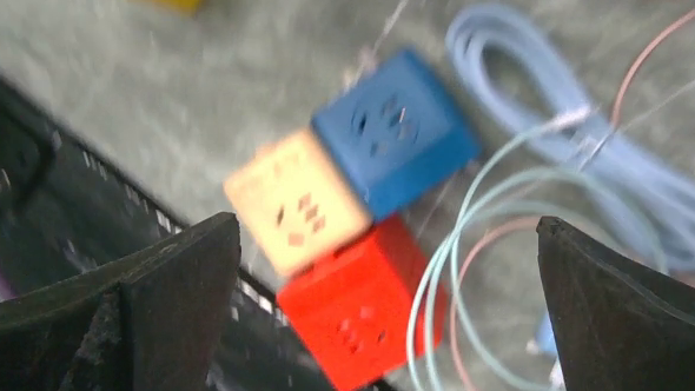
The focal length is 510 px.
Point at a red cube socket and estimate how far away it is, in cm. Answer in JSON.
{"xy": [343, 300], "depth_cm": 23.8}
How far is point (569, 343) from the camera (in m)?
0.117
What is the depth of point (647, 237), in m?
0.254
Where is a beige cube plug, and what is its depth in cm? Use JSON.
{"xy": [302, 214], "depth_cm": 24.4}
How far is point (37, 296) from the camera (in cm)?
8.6
